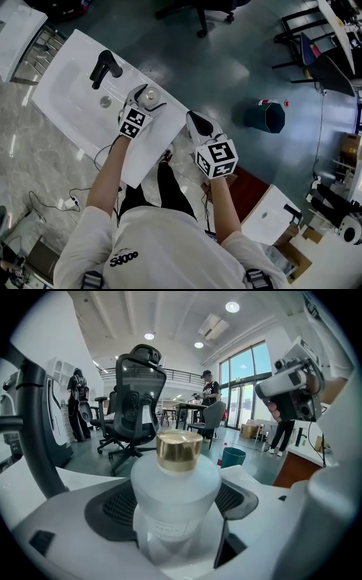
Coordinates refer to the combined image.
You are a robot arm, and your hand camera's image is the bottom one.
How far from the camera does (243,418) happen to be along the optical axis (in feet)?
11.688

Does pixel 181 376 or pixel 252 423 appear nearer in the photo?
pixel 252 423

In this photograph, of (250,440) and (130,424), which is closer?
(130,424)

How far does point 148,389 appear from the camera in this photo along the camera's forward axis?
69.0 centimetres

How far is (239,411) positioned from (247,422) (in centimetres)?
114.3

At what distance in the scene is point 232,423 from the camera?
420.7cm

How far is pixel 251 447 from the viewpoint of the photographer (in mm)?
1708

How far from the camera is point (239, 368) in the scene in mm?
3274

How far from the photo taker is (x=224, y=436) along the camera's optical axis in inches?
101.39

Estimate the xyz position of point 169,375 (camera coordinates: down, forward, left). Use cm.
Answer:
(-395.1, 485.9, 65.5)

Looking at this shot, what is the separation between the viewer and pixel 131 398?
60.5 centimetres

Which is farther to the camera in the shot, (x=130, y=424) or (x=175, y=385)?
(x=175, y=385)

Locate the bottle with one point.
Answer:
(175, 485)

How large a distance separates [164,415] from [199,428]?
9.963ft

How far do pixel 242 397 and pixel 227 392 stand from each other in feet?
3.662

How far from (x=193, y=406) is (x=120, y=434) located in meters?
1.230

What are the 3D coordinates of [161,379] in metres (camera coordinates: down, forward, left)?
(-0.541, 0.727, 0.179)

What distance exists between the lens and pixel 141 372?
548 mm
